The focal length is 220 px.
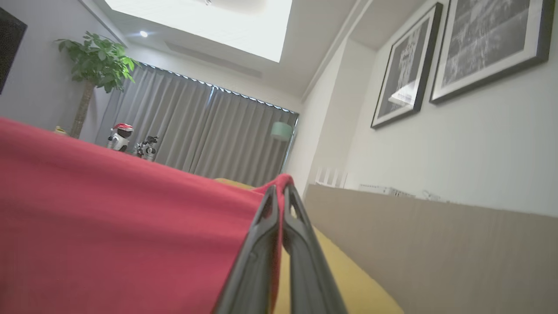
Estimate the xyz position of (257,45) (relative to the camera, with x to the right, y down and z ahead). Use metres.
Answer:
(-0.266, -1.609, 2.654)

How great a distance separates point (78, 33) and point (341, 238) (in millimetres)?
3747

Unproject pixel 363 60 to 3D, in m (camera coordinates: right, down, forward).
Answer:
(0.719, -0.968, 1.813)

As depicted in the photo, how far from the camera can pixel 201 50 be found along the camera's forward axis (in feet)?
10.622

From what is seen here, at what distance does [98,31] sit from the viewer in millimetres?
2783

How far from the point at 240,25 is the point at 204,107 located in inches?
60.01

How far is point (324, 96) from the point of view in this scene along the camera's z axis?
6.700ft

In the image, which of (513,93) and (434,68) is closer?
(513,93)

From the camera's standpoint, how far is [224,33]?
2650mm

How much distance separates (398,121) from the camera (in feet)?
3.915

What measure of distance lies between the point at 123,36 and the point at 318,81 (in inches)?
126.40

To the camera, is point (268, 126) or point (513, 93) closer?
point (513, 93)

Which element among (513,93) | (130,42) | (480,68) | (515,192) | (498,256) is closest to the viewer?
(498,256)

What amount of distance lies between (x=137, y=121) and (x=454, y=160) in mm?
4027

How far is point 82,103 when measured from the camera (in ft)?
8.801

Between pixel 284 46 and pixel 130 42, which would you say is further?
pixel 130 42

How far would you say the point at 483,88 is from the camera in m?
0.726

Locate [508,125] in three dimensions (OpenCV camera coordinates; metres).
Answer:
(0.680, -0.146, 0.605)

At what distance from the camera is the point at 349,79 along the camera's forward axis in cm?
179.3

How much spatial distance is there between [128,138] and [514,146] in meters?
4.023

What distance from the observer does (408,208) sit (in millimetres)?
562

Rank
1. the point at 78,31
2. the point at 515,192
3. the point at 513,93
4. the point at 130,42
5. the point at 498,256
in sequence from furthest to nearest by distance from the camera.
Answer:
1. the point at 130,42
2. the point at 78,31
3. the point at 513,93
4. the point at 515,192
5. the point at 498,256

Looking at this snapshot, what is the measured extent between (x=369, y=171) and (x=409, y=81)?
54.0cm
